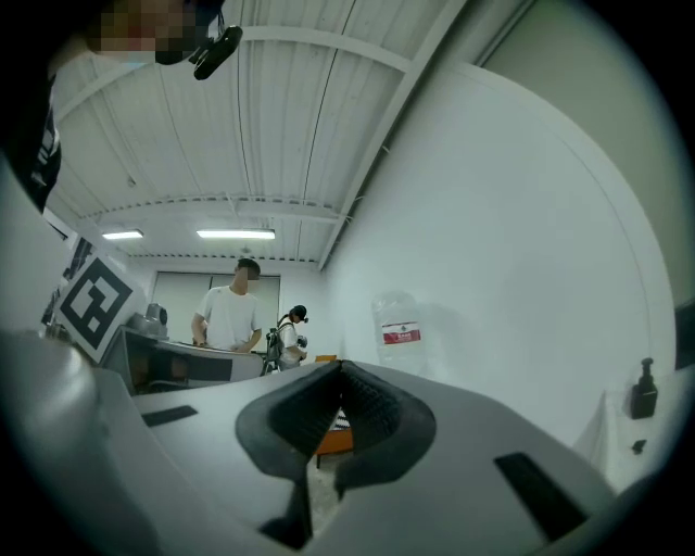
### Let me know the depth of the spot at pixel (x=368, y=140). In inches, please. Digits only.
53.8

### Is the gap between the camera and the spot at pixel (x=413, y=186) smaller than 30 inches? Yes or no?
No.

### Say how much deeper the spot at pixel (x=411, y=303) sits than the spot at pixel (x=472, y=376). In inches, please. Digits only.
10.9

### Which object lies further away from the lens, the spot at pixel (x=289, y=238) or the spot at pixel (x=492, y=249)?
spot at pixel (x=289, y=238)

